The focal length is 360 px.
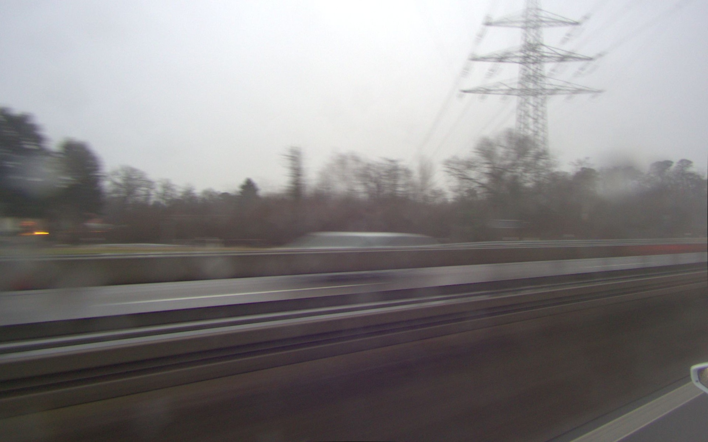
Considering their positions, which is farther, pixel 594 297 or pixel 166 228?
pixel 166 228

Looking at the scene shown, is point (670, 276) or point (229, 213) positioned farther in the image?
point (229, 213)

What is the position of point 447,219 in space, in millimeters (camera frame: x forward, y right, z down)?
(48118, 12050, -545)

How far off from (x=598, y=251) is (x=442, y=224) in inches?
1615

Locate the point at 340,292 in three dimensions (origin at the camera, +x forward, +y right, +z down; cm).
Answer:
(389, -18, 71)

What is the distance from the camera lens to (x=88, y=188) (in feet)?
225

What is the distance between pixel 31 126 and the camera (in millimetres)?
57467

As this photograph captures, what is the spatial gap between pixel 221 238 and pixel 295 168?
1442 centimetres

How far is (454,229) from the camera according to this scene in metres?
47.2

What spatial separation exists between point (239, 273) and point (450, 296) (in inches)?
98.9

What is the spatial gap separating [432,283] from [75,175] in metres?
83.8

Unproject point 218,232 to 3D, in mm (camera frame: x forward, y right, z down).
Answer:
(49164, -18676, 1154)

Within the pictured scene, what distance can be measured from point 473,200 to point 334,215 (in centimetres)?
1859

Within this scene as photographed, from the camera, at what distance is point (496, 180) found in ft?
191

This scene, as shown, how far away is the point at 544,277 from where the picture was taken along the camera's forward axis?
5.85 metres

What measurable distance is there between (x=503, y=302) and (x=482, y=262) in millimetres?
475

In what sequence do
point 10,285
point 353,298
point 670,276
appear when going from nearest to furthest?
point 10,285 < point 353,298 < point 670,276

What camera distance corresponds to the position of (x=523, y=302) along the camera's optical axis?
428 centimetres

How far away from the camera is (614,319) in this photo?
563 centimetres

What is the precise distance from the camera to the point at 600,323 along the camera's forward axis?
5.40 meters

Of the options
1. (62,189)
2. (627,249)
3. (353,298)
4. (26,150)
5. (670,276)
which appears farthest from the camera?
(62,189)

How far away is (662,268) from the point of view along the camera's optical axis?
7.11 meters

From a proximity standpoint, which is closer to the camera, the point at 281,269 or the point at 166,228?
the point at 281,269
